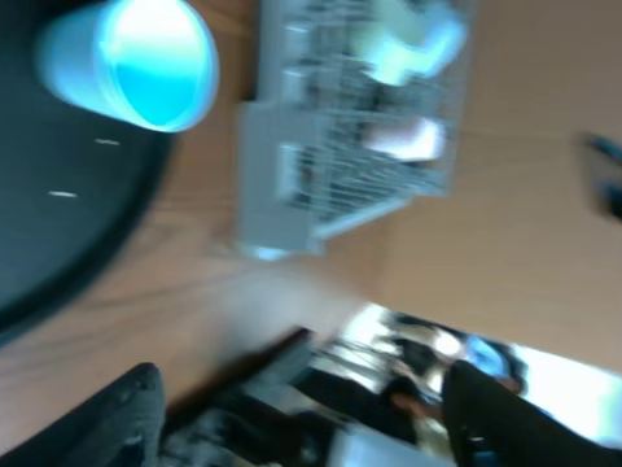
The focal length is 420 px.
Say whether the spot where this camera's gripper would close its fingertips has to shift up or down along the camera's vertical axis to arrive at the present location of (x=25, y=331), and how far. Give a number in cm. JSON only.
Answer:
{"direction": "down", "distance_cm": 3.2}

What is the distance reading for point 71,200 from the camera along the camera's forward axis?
0.977 feet

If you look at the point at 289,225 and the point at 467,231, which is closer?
the point at 289,225

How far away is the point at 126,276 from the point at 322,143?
0.698ft

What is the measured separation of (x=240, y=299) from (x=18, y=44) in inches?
13.25

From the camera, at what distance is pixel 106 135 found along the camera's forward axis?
0.31 meters

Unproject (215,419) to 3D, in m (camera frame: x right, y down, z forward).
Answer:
(-0.108, 0.211, 0.474)

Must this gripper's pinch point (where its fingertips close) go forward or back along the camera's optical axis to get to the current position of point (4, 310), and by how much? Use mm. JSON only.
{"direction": "forward", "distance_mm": 178}

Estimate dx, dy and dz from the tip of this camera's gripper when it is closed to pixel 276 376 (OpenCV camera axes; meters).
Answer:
(-0.045, 0.164, 0.486)

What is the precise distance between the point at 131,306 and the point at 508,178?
2.286ft

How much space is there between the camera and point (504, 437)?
0.223 ft

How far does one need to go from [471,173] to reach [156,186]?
0.66 metres

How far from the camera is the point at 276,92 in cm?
40.9

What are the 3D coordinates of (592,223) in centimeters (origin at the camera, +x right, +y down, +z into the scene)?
(49.2, -1.7, 73.7)

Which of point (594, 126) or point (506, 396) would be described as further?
point (594, 126)

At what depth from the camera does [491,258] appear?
32.93 inches

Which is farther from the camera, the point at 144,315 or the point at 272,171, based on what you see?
the point at 272,171

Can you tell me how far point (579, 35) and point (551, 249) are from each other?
0.37 meters

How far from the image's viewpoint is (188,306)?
1.419 feet

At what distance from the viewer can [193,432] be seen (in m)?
0.45

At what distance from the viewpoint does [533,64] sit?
73.5cm

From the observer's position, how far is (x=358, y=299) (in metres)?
0.86

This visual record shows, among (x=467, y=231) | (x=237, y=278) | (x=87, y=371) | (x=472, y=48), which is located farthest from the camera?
(x=467, y=231)

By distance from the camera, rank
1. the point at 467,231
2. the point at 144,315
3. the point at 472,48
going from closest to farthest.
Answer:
the point at 144,315 → the point at 472,48 → the point at 467,231

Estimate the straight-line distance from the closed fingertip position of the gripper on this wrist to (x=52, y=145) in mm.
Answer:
268

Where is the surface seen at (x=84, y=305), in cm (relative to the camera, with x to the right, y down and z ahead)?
(-17.9, 5.7, 32.9)

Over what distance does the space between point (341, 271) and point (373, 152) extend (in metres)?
0.23
